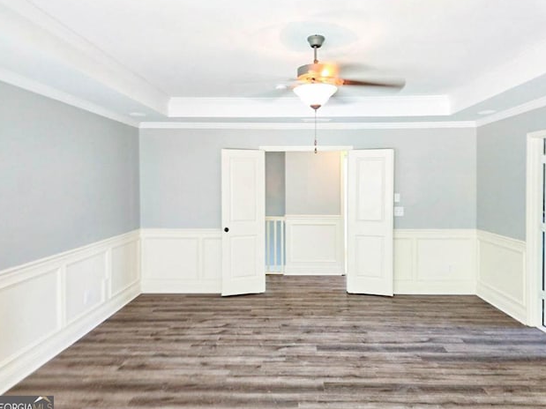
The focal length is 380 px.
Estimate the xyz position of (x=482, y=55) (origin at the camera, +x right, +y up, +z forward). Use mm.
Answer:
(1757, 1244, 3191)

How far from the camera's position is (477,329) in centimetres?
407

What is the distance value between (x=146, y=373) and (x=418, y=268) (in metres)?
3.90

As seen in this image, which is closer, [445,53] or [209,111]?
[445,53]

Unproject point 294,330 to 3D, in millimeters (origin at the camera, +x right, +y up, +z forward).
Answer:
(224, -1343, 4036)

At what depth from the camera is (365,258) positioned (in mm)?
5422

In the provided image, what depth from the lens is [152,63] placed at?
11.1 ft

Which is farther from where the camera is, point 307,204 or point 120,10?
point 307,204

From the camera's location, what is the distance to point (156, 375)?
3.10 metres

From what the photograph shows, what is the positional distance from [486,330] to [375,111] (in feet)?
9.17

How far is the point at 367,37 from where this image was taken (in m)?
2.76

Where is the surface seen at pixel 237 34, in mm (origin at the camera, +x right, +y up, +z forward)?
(-253, 1216, 2727)

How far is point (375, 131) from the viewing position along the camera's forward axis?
17.8 ft

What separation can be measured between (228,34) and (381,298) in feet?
13.1

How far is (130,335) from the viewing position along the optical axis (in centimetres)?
395

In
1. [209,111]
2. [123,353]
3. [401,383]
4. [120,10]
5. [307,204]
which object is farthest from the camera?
[307,204]

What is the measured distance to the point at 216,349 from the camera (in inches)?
141

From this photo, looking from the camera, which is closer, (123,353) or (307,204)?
(123,353)

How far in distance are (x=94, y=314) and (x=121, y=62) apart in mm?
2664

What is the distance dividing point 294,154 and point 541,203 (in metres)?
3.65

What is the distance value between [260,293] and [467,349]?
2.76 m

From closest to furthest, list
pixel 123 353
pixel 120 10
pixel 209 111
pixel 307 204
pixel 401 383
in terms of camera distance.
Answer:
pixel 120 10
pixel 401 383
pixel 123 353
pixel 209 111
pixel 307 204

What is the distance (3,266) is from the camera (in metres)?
2.84
